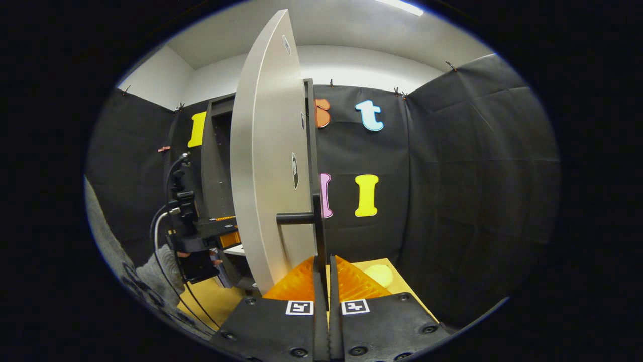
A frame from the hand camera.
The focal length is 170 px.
Quick check: how far is the round yellow coaster at (380,274) from the wooden table at (402,286)?
(A) 26.4 cm
(B) 51.3 cm
(C) 13.6 cm
(C)
Quick check: how far is the point at (260,218) from the point at (237,156)?
(A) 16.3 cm
(B) 2.9 cm
(C) 5.2 cm
(D) 9.2 cm
(C)
Quick check: how far is the point at (367,291) from the point at (203,183)?
(A) 54.5 cm
(B) 32.2 cm
(A)
Quick check: how far is the point at (261,151) from the point at (229,113)?
(A) 114.7 cm
(B) 252.0 cm
(C) 553.6 cm
(D) 52.2 cm
(D)
